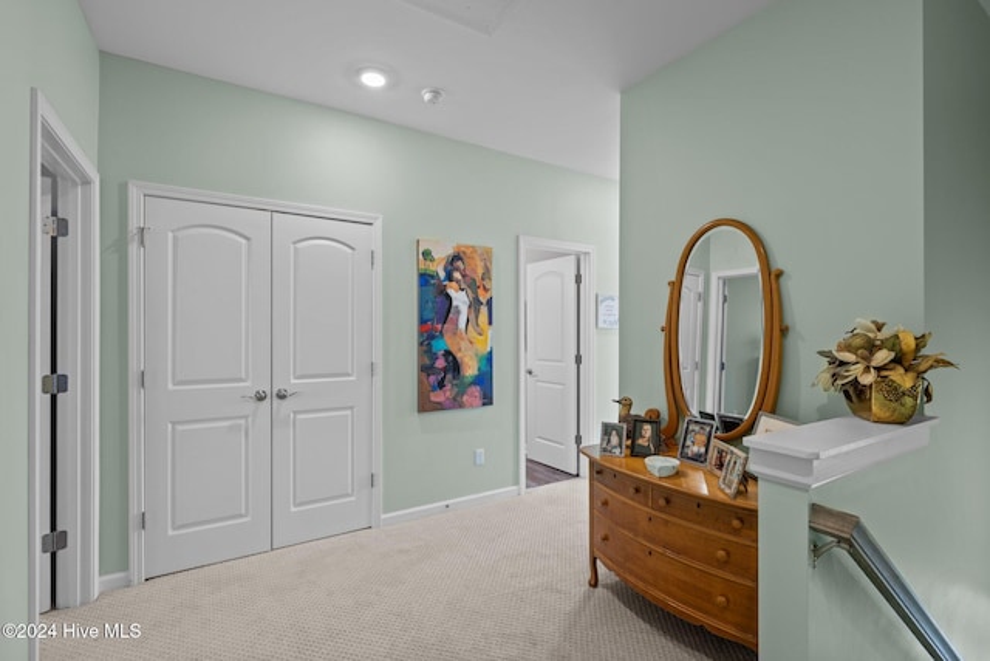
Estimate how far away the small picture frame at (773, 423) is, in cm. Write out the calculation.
Endpoints: (759, 414), (798, 424)
Actual size: about 16.8 cm
Size in pixels = sqrt((798 - 759)^2 + (424 - 414)^2) = 40 px
Focal length: about 480 px
Depth = focal length * actual size / size in pixels = 480 * 16.8 / 40 = 201.6 cm
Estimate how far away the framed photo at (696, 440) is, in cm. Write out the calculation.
Endpoints: (701, 418), (691, 462)
Actual size: about 21.0 cm
Size in pixels = sqrt((701 - 691)^2 + (462 - 418)^2) = 45 px
Depth = focal length * actual size / size in pixels = 480 * 21.0 / 45 = 224.0 cm
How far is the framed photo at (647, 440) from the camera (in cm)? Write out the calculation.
Endpoints: (643, 417), (643, 458)
Actual size: about 20.2 cm
Size in pixels = 458 - 417 = 41 px
Depth = focal length * actual size / size in pixels = 480 * 20.2 / 41 = 236.5 cm
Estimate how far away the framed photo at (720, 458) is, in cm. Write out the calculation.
Endpoints: (724, 442), (716, 473)
Actual size: about 14.0 cm
Size in pixels = sqrt((724 - 716)^2 + (473 - 442)^2) = 32 px
Depth = focal length * actual size / size in pixels = 480 * 14.0 / 32 = 210.0 cm
